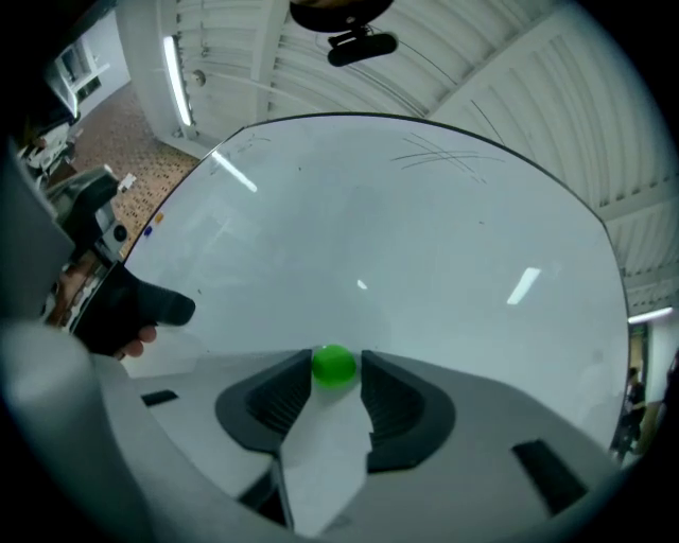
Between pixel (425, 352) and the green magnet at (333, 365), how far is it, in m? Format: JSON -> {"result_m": 0.070}
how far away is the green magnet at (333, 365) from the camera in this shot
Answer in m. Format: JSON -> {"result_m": 0.105}
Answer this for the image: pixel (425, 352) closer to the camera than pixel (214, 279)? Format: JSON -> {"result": true}
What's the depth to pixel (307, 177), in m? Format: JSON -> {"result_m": 0.202}
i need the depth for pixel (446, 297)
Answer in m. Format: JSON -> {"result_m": 0.119}
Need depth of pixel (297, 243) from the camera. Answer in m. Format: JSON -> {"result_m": 0.158}
